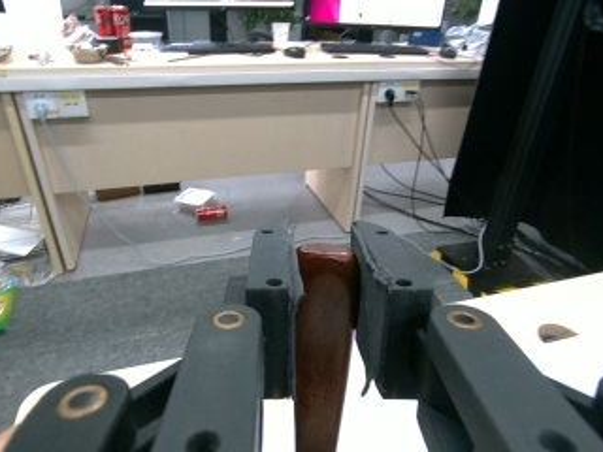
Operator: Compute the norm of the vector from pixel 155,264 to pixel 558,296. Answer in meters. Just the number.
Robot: 1.42
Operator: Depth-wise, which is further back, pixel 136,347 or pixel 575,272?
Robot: pixel 575,272
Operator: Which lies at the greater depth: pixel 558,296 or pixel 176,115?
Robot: pixel 176,115
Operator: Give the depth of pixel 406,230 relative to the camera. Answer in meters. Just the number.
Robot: 1.92
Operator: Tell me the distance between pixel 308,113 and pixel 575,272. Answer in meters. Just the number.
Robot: 1.13
